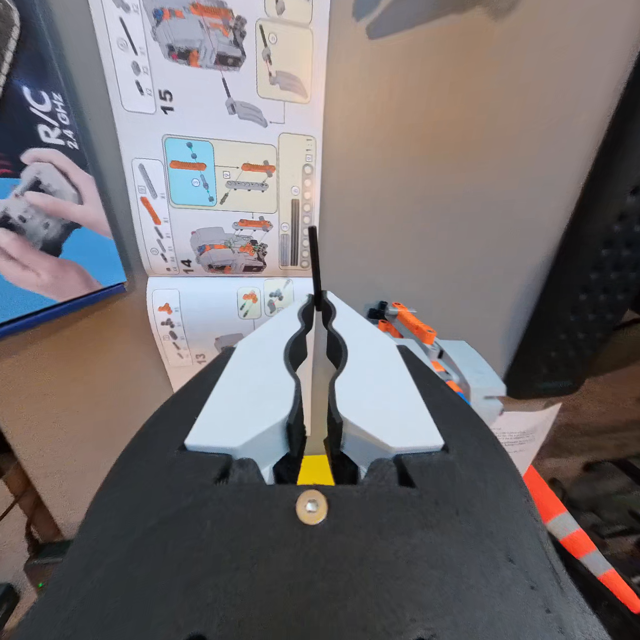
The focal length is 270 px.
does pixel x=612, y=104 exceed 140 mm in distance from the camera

yes

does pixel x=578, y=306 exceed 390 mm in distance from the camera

no

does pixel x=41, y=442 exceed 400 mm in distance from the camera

no

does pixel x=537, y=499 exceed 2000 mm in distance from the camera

no

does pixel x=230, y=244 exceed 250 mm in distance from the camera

no

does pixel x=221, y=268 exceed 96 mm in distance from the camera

yes

